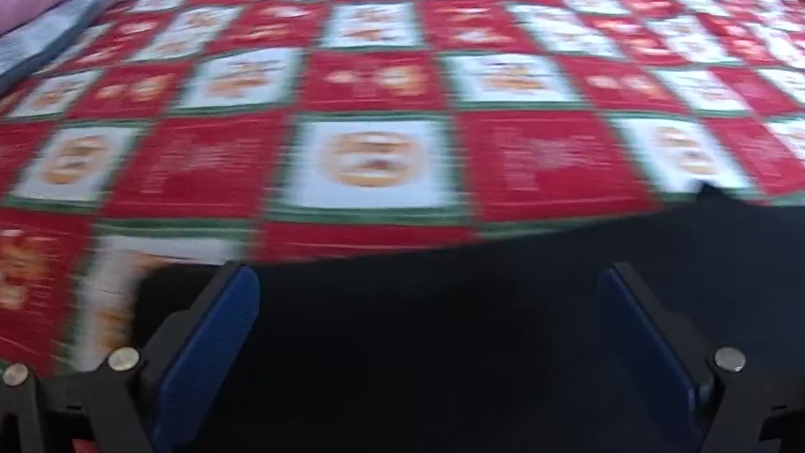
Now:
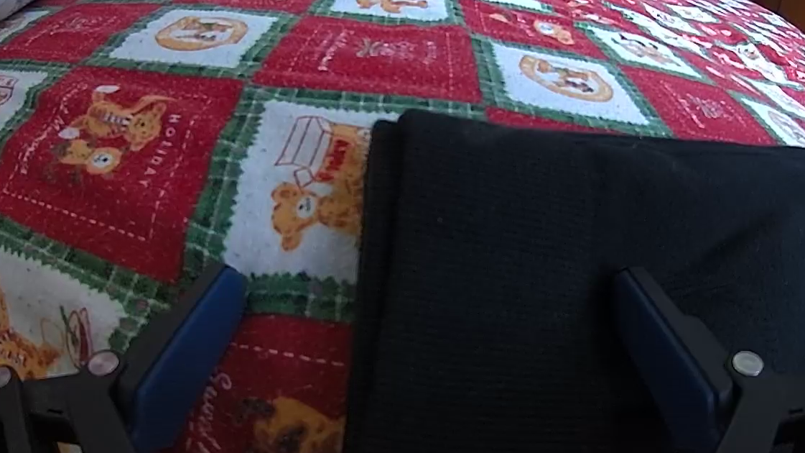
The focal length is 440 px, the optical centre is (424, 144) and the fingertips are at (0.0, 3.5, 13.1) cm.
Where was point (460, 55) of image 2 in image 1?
[262, 155]
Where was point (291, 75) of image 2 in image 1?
[125, 205]
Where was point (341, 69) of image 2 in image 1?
[162, 191]
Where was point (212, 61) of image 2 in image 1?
[76, 194]
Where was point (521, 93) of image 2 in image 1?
[303, 195]
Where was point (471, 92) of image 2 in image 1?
[251, 205]
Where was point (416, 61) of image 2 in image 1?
[221, 170]
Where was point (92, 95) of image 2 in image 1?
[2, 239]
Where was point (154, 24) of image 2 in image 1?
[46, 152]
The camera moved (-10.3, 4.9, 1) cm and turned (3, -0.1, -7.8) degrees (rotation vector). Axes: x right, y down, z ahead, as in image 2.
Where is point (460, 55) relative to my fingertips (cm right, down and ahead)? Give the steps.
Match in image 1: (262, 155)
Lens distortion: small
With the camera's turn undone = (262, 155) rotated by (-3, 0.1, 7.8) degrees = (261, 156)
Parallax in x = 261 - 460 = -199 px
Pixels from centre = 261 - 424 = -163 px
Depth = (focal length · move right - pixels from centre · move ahead) / parallax = (440 · (-10.3) - (-163) · 1) / (-199) = (-4532 - (-163)) / (-199) = -4369 / (-199) = 22.0 cm
Right of the camera = (x - centre x) · depth / focal length = (460 - 424) · 22.0 / 440 = 1.8 cm
Down from the camera = (y - centre y) · depth / focal length = (55 - 144) · 22.0 / 440 = -4.5 cm
From the fingertips = (right, down, depth) - fingertips = (1.8, -4.5, 22.0) - (0.0, 3.5, 13.1) = (1.8, -8.0, 8.9) cm
Between the fingers? no
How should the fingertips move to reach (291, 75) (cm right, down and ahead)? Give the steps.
Match in image 1: (125, 205)
Lens distortion: too large to triangulate
Estimated depth ≈ 17.9 cm
Right of the camera ≈ -5.6 cm
Down from the camera ≈ -2.9 cm
From the fingertips = (right, down, depth) - fingertips = (-5.6, -2.9, 17.9) - (0.0, 3.5, 13.1) = (-5.6, -6.4, 4.8) cm
Between the fingers? no
